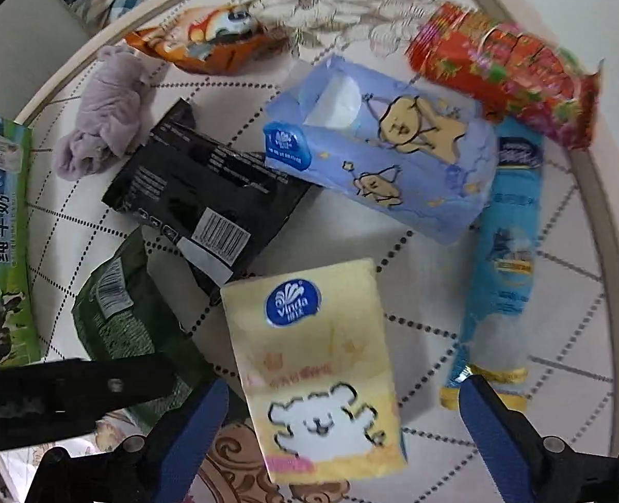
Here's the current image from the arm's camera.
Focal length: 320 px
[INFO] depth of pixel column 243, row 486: 14.5 cm
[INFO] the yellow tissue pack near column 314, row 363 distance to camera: 11.6 cm
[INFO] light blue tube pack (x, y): column 505, row 260
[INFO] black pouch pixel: column 206, row 193
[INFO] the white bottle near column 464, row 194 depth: No white bottle in this image
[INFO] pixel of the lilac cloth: column 103, row 111
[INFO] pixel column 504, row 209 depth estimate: 12.7 cm
